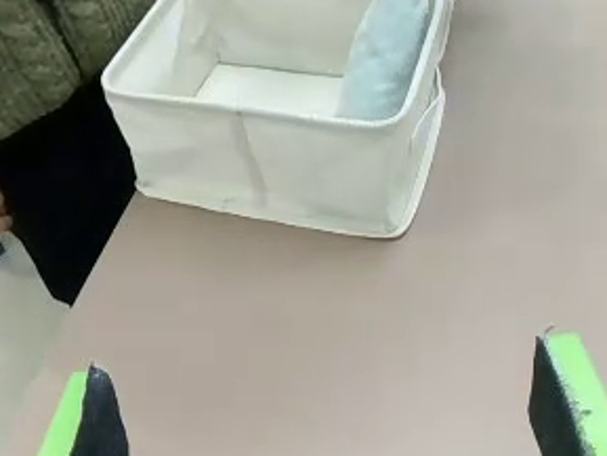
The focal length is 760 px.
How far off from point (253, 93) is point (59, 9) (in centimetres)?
23.6

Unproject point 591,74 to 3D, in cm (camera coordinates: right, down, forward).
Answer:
(32.6, -16.6, 80.5)

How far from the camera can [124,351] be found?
2.100ft

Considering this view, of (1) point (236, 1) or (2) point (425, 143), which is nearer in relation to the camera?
(2) point (425, 143)

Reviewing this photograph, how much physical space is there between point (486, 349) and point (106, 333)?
32.6 centimetres

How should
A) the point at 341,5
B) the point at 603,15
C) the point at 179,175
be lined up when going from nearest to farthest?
the point at 179,175
the point at 341,5
the point at 603,15

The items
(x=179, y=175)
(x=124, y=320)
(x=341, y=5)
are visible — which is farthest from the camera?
(x=341, y=5)

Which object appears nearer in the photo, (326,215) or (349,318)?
(349,318)

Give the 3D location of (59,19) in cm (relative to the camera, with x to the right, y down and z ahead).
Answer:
(-23.9, -20.3, 70.2)

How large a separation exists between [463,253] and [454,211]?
48mm

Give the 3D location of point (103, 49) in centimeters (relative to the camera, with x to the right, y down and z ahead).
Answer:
(-20.2, -18.0, 74.0)

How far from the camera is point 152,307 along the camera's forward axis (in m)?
0.67

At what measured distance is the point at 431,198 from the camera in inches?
28.22

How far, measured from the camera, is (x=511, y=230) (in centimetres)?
68.5

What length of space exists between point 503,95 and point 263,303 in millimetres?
351

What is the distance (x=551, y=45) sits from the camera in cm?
84.2

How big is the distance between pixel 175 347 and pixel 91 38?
0.32 m

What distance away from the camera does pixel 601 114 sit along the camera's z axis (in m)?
0.76

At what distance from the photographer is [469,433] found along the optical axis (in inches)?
22.30

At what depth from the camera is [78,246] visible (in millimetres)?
897

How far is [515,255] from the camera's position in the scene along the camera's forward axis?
665mm

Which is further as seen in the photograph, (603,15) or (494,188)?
(603,15)

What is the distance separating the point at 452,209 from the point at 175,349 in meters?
0.28
